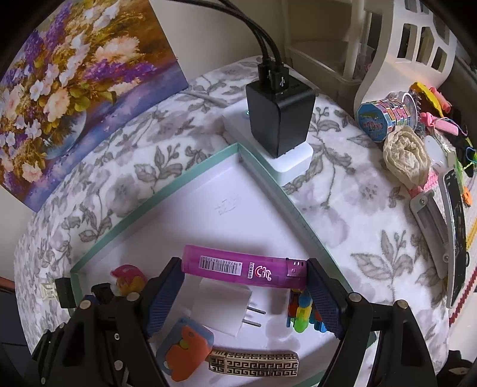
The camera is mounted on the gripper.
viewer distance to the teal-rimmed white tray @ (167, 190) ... 7.0 inches
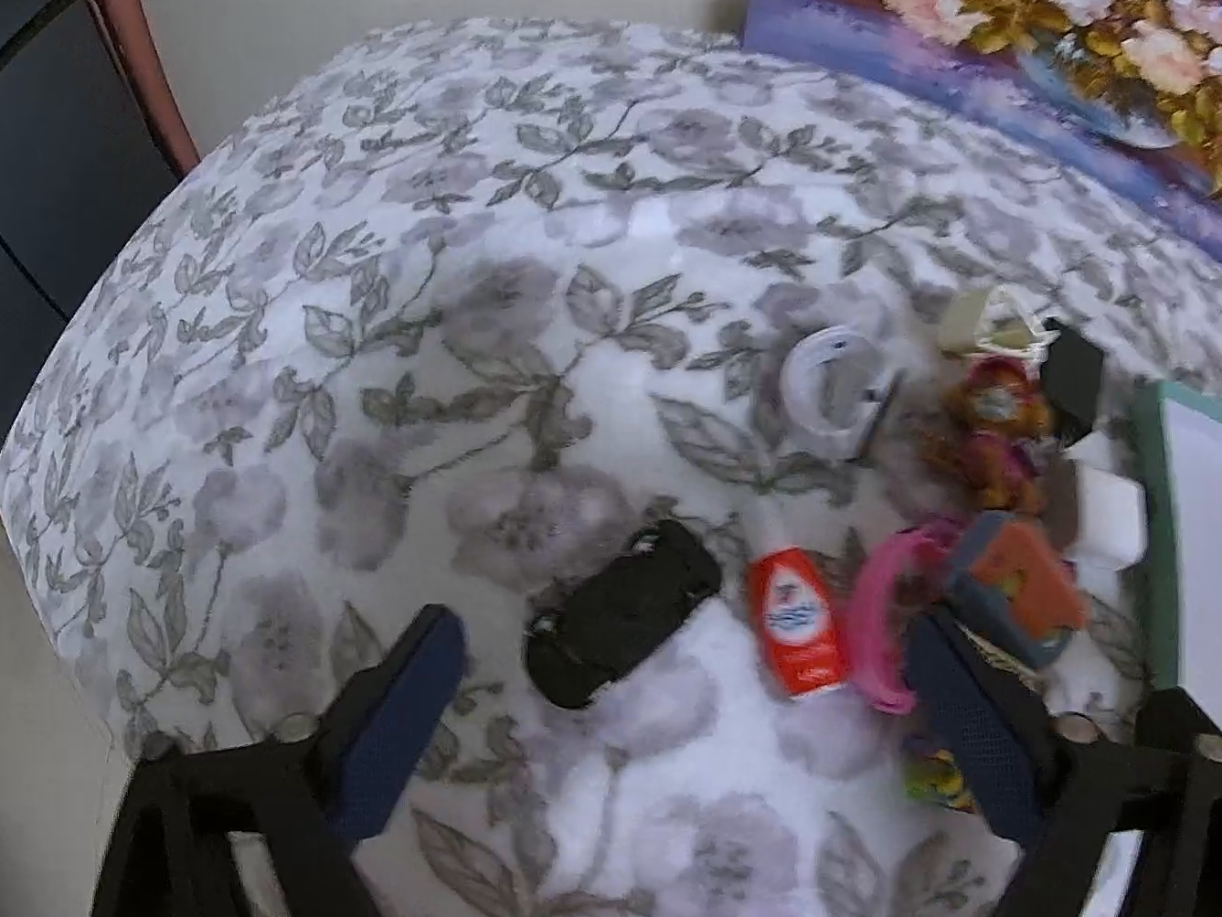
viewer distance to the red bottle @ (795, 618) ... 7.2 inches
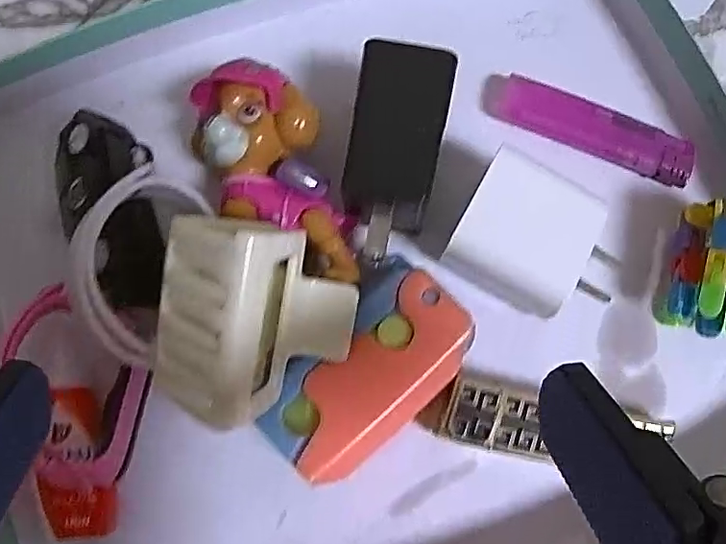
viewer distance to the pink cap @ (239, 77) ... 7.4 inches
